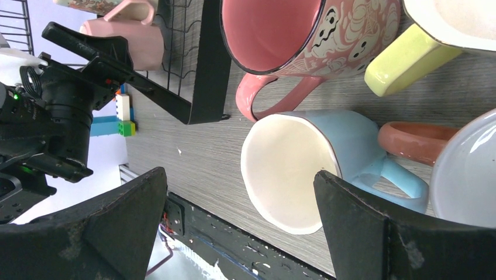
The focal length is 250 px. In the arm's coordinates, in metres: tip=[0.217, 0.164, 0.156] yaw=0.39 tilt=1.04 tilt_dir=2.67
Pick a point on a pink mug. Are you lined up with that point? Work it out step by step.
Pink mug: pixel (314, 40)
Going straight down, the gripper lands at: (307, 156)
Gap right in the image ≈ 0.028 m
Gap up in the image ≈ 0.075 m
Image right, in the arm's axes = (cos(yaw), sin(yaw)) = (cos(0.39), sin(0.39)) = (0.925, 0.380)
Image up, in the arm's axes = (-sin(yaw), cos(yaw)) = (-0.380, 0.925)
Move = gap right × image right + gap up × image up = 0.028 × (0.925, 0.380) + 0.075 × (-0.380, 0.925) = (-0.003, 0.080) m
Target = tip + move = (0.217, 0.164) + (-0.003, 0.080) = (0.214, 0.244) m
Length of the move = √((-0.003)² + 0.080²) = 0.080 m
Lined up (within 0.02 m)? 0.080 ≥ 0.02, so no
